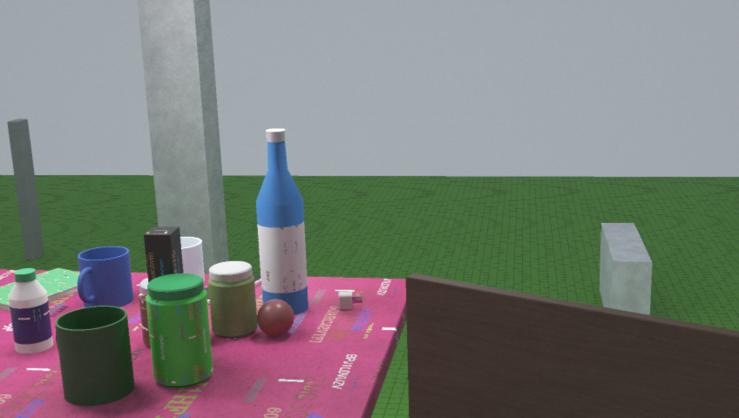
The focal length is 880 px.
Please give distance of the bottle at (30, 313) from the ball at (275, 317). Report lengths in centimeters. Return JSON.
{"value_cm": 36}

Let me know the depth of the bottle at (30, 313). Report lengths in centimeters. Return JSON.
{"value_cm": 131}

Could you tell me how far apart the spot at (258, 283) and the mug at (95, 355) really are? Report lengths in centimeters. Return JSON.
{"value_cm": 50}

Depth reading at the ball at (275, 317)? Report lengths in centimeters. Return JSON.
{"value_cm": 133}

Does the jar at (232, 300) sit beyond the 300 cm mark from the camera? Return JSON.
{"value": false}

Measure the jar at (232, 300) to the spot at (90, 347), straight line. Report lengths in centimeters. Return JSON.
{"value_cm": 26}

